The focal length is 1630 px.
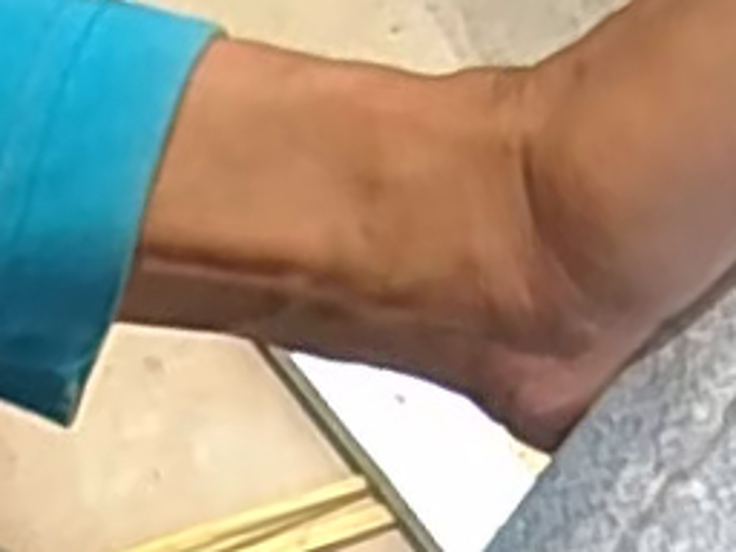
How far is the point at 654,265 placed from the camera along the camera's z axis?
21.9 cm

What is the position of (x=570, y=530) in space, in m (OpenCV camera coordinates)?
(0.029, 0.036, 0.231)

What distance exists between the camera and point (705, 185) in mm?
213

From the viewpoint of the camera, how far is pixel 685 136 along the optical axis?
21.2cm

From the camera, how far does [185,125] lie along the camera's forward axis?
0.241m

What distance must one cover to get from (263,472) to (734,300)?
278 mm

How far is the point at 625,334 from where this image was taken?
23.2cm

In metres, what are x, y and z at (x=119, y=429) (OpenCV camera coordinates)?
(-0.075, 0.046, 0.497)

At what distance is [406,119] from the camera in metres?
0.235

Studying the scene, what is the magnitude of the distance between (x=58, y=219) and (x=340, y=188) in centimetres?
4.3

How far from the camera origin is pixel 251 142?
0.239 metres

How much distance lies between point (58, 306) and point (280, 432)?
240mm

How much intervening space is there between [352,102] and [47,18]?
4.9 centimetres

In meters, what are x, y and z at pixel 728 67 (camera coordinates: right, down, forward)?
(0.047, -0.027, 0.208)

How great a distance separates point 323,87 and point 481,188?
0.029m

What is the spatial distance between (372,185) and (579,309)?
3.5 cm

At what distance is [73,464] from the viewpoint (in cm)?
49.4

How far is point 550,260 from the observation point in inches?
8.85
